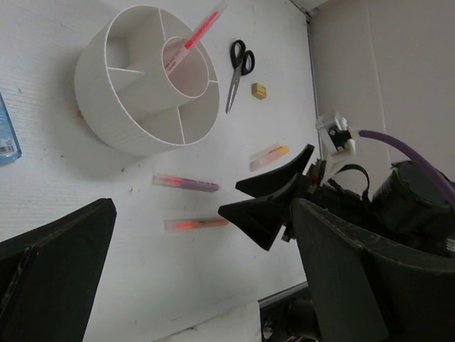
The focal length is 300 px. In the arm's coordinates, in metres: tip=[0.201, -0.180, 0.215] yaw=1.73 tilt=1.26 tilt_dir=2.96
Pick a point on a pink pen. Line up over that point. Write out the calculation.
Pink pen: at (209, 20)
Where the gripper would land: (55, 222)
Error right in the image: about 0.067 m
Error up in the image: about 0.185 m
Image right, in the arm's axes = (cos(yaw), sin(yaw)) = (cos(1.73), sin(1.73)) = (-0.159, 0.987)
Image up, in the arm's axes = (-sin(yaw), cos(yaw)) = (-0.987, -0.159)
Move = error right * image right + error up * image up = 0.067 * (-0.159, 0.987) + 0.185 * (-0.987, -0.159) = (-0.193, 0.037) m
Target = tip + move = (0.201, -0.180) + (-0.193, 0.037) = (0.008, -0.143) m
Length of the move = sqrt((-0.193)^2 + 0.037^2) = 0.197 m
Lined up before the move (within 0.02 m)? 0.197 >= 0.02, so no
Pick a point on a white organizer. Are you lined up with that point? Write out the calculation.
White organizer: at (144, 111)
Where the gripper would land: (55, 222)
Error right in the image: about 0.061 m
Error up in the image: about 0.120 m
Image right, in the arm's axes = (cos(yaw), sin(yaw)) = (cos(1.73), sin(1.73)) = (-0.159, 0.987)
Image up, in the arm's axes = (-sin(yaw), cos(yaw)) = (-0.987, -0.159)
Move = error right * image right + error up * image up = 0.061 * (-0.159, 0.987) + 0.120 * (-0.987, -0.159) = (-0.128, 0.041) m
Target = tip + move = (0.201, -0.180) + (-0.128, 0.041) = (0.073, -0.139) m
Length of the move = sqrt((-0.128)^2 + 0.041^2) = 0.134 m
Lined up (within 0.02 m)? 0.134 >= 0.02, so no
